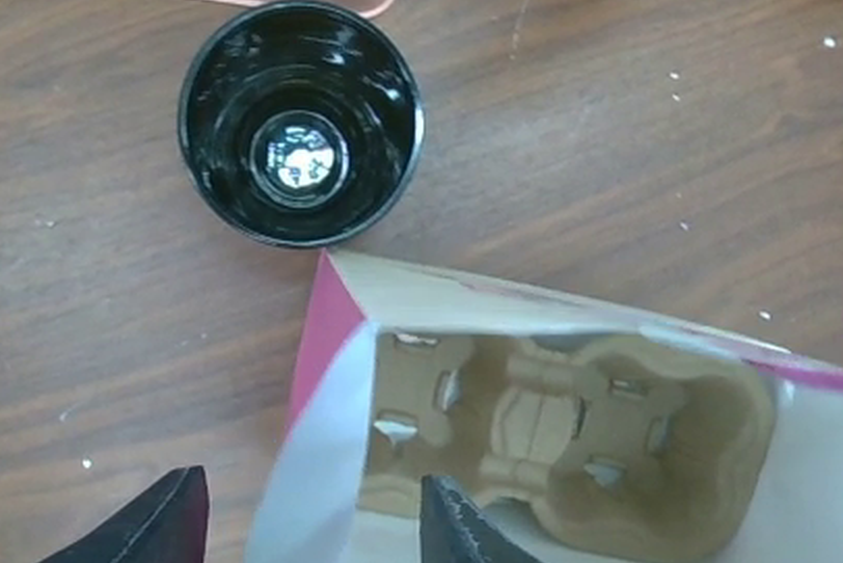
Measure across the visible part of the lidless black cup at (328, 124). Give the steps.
Real span ~ 8.9 cm
Opposite edges: (179, 124), (422, 124)
Span in pixels = 422 - 179 = 243 px
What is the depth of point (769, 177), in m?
0.41
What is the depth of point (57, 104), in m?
0.38
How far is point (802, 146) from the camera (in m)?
0.41
